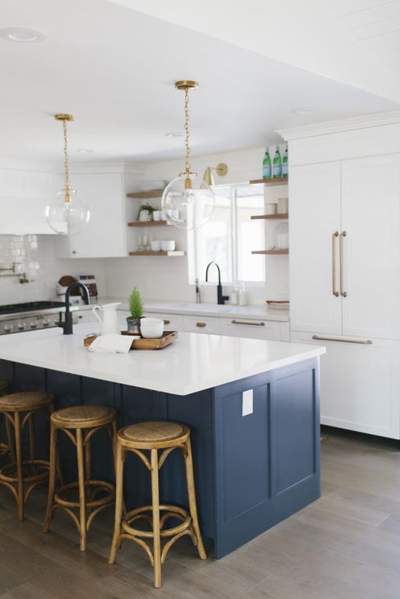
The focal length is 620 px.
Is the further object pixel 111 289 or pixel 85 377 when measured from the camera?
pixel 111 289

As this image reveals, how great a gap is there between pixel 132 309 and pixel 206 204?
86 centimetres

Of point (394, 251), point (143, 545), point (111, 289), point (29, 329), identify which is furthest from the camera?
point (111, 289)

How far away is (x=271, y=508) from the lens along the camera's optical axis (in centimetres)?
338

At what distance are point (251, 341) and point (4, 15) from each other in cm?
232

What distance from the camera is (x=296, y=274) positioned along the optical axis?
5.04 meters

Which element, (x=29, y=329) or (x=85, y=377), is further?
(x=29, y=329)

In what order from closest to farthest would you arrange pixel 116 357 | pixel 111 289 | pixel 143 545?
pixel 143 545, pixel 116 357, pixel 111 289

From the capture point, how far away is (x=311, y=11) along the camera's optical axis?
3.31m

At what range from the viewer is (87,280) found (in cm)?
722

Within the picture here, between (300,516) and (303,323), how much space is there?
185 cm

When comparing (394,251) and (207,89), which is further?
(394,251)

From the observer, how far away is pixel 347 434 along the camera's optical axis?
16.3 ft

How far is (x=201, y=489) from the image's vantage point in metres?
3.13

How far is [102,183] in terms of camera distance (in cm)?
671

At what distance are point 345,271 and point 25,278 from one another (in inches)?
143

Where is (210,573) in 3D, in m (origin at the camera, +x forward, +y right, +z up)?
(2.92, 0.05, -1.29)

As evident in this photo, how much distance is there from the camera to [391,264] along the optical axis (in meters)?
4.47

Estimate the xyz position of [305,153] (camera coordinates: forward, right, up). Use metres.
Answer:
(4.87, 0.83, 1.15)

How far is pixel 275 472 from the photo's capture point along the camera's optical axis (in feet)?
11.2

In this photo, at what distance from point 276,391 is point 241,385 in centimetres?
34

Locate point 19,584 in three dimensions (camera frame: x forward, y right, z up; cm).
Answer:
(287, -84, -133)

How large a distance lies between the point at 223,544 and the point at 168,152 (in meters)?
3.99
